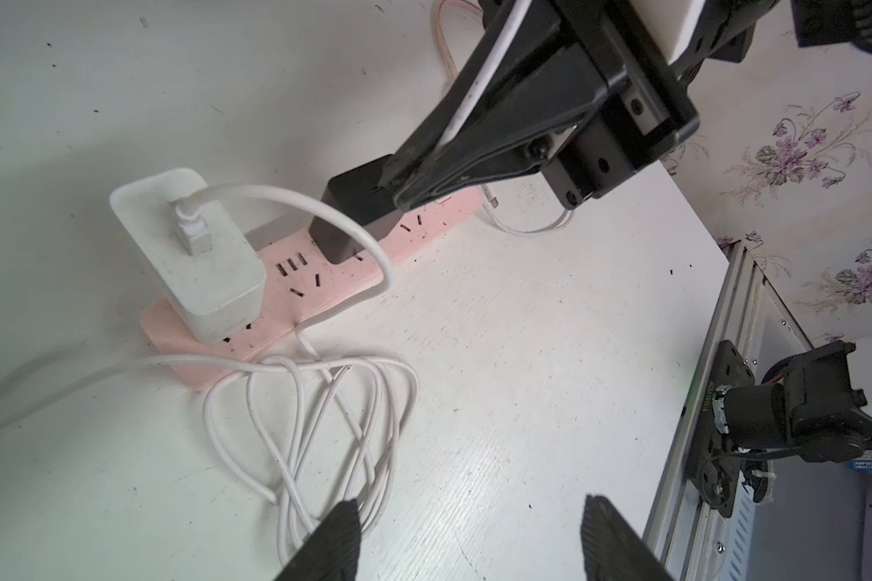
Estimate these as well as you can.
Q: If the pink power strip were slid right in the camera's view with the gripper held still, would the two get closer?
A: yes
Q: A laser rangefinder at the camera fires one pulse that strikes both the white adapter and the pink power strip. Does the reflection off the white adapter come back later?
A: no
